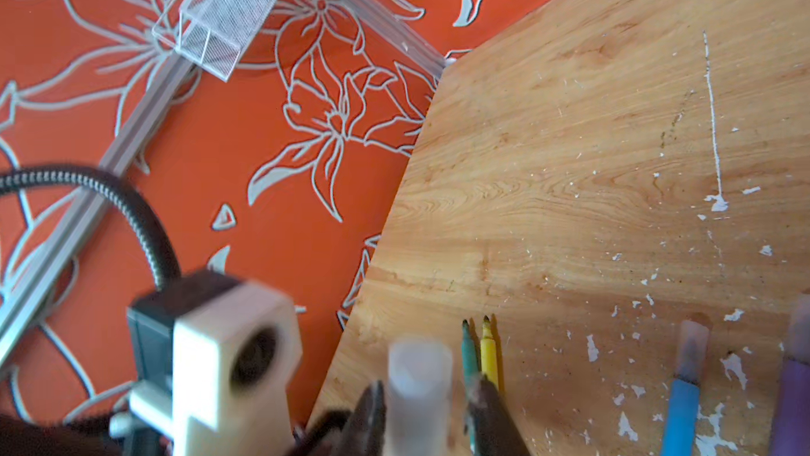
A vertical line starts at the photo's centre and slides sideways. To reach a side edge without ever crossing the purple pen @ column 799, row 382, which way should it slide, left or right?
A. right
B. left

B

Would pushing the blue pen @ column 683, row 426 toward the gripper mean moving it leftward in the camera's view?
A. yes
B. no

A

